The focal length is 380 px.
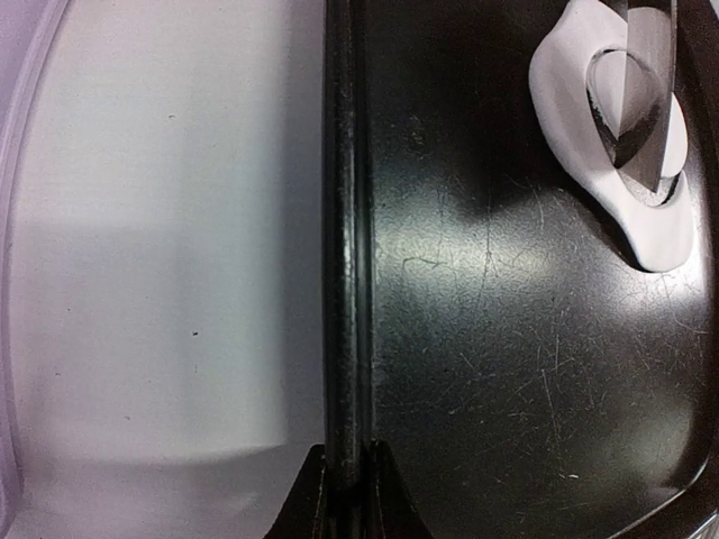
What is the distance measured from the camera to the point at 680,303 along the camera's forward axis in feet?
0.407

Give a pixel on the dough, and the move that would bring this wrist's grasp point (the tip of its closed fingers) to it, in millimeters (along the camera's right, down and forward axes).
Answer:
(652, 229), offset (119, -66, 23)

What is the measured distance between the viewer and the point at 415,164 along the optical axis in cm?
10.3

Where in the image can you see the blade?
(649, 80)

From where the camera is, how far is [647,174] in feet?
0.370

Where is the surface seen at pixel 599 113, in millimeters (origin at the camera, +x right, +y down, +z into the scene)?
(92, -55, 113)

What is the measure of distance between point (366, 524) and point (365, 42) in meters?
0.131

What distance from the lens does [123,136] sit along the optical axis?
9.0cm

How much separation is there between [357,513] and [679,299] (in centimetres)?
15.7

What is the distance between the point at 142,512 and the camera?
0.283 ft

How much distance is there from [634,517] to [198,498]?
0.637ft

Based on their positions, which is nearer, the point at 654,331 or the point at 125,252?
the point at 125,252

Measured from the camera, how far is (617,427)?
4.55 inches

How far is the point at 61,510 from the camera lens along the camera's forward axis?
8.0 cm

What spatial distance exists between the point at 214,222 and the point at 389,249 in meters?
0.047

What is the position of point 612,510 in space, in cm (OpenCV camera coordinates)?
(11.8, 11.1, 11.7)

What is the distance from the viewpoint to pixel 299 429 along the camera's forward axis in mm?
97
